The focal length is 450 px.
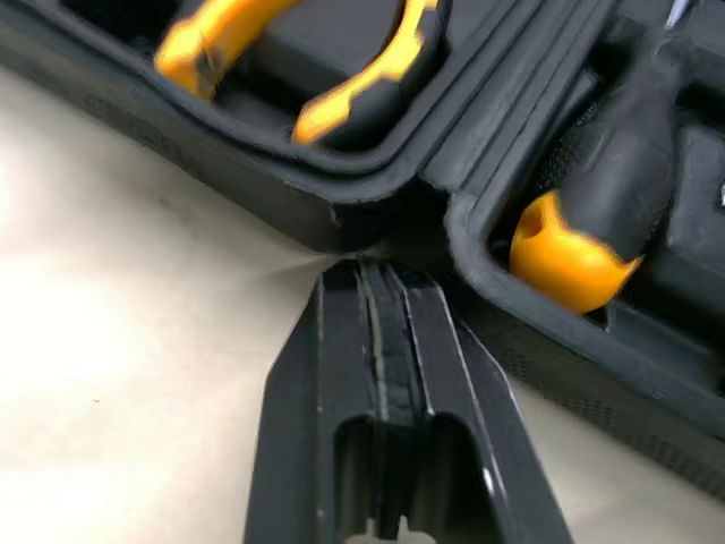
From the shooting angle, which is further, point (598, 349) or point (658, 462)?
point (658, 462)

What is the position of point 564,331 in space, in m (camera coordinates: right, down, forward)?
(0.030, 0.009, 0.067)

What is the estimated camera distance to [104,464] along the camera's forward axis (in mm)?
85

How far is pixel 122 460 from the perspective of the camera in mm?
85

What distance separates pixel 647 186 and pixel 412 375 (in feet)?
0.195

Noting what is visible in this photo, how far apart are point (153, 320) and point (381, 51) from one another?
0.258 feet

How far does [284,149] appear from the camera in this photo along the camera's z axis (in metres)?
0.079

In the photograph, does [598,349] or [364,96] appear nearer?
[598,349]

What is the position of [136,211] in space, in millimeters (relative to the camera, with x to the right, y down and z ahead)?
(-56, -14, 108)

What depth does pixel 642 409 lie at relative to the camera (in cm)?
6.8

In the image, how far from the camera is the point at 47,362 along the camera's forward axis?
94 mm

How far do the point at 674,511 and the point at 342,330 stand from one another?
79mm

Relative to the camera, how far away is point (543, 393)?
88 mm

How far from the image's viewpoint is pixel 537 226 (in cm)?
8.0

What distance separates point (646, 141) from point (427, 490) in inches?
3.02

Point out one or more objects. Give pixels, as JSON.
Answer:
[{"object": "hinge", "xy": [374, 232]}]

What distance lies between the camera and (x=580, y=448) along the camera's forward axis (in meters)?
0.090
